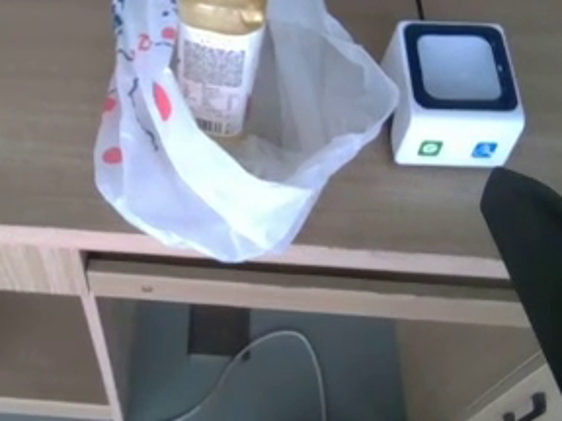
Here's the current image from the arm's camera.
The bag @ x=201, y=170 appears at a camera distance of 415 mm.
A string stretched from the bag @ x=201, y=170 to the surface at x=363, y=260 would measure 153 mm.
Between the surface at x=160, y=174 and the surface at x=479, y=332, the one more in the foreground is the surface at x=160, y=174.
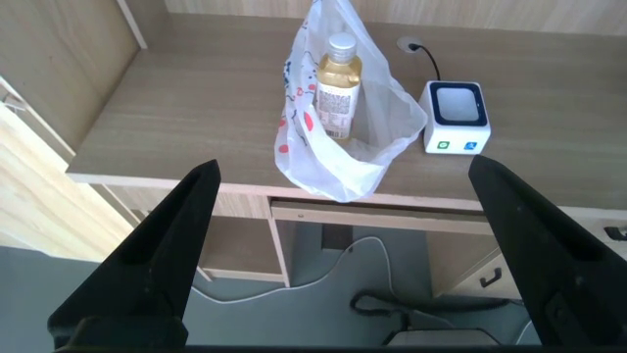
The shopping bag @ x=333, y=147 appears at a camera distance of 401 mm.
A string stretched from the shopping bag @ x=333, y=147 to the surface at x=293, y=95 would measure 122 mm.
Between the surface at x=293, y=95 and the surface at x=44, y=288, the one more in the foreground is the surface at x=293, y=95.
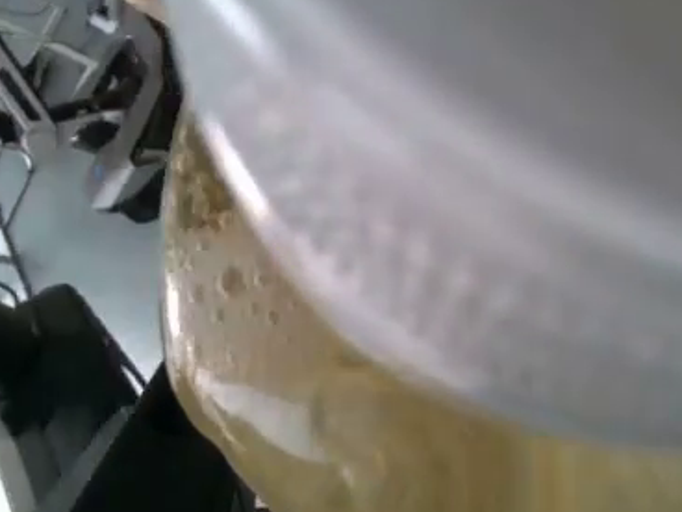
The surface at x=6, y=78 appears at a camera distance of 1759 mm.
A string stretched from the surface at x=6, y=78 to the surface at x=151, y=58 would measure 420 mm.
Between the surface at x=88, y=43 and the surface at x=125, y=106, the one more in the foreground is the surface at x=125, y=106.
